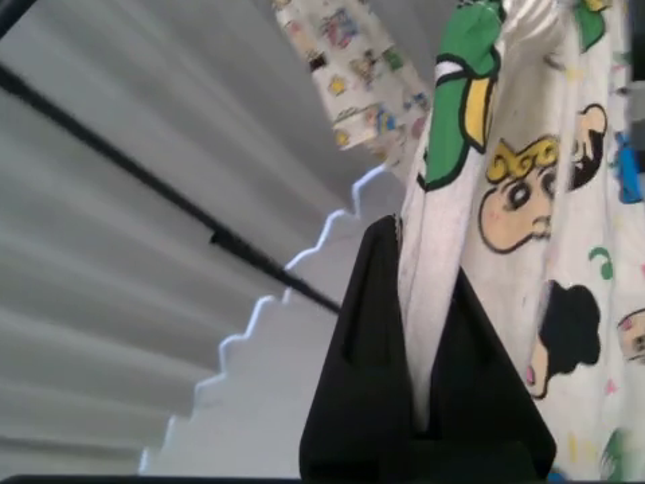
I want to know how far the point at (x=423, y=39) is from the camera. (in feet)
4.9
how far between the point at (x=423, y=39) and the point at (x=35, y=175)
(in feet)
4.1
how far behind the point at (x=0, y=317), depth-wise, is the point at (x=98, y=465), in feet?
1.2
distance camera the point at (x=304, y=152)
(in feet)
4.8
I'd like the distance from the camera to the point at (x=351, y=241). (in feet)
5.2
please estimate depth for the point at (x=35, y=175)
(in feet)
3.6
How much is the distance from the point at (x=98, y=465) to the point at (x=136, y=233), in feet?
2.8
